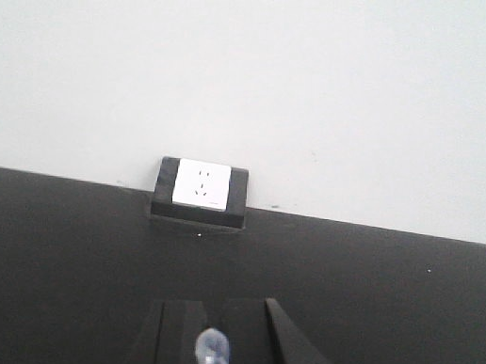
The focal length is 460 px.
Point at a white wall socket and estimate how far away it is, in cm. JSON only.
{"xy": [202, 182], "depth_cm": 74.7}
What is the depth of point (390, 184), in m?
0.777
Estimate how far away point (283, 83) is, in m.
0.716
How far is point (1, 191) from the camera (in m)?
0.725
